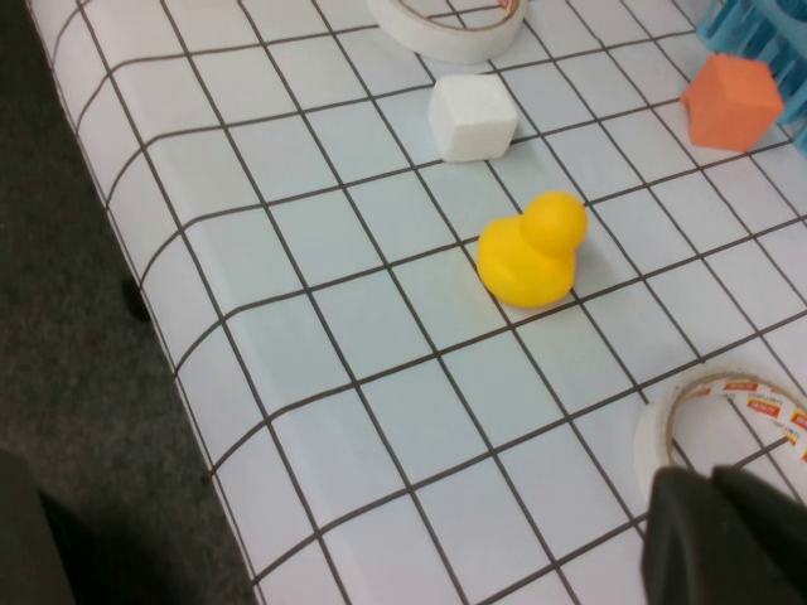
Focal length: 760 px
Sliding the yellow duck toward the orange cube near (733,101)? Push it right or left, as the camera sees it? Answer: right
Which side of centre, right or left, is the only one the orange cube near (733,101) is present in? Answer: right
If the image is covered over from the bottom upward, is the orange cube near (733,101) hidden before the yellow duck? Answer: no
